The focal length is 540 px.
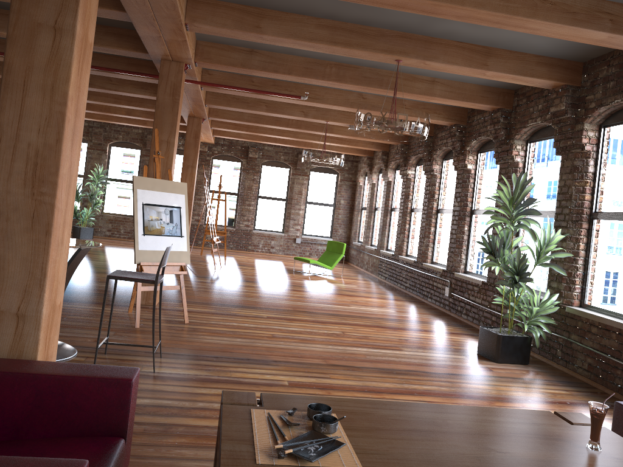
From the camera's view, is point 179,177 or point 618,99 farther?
point 179,177

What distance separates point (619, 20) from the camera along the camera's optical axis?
4445 mm

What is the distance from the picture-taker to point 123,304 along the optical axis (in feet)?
21.8

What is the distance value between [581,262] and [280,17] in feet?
13.6

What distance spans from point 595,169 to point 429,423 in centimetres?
467

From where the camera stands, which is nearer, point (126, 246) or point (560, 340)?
point (560, 340)

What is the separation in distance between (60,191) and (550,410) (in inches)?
159

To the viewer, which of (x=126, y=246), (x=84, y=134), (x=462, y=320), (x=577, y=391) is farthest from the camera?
(x=84, y=134)

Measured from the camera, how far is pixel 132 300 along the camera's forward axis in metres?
6.19

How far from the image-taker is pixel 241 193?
16.1 meters

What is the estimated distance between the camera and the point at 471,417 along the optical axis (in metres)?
2.39

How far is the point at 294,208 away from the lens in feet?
53.5

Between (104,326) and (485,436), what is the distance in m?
4.32

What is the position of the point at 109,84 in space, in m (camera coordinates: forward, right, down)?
(9.45, -3.55, -2.17)

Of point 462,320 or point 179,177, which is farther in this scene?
point 179,177

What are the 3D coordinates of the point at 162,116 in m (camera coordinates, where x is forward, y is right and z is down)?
(6.75, -1.87, -1.15)

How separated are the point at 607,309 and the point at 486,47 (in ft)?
9.88

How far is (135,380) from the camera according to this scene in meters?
2.32

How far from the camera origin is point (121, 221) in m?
15.6

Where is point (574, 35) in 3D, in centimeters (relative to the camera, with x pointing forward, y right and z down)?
(456, 222, -147)

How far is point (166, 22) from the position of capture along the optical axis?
5298 mm

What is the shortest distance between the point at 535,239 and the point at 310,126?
21.6 ft

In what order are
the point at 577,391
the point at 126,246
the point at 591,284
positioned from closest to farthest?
the point at 577,391 → the point at 591,284 → the point at 126,246
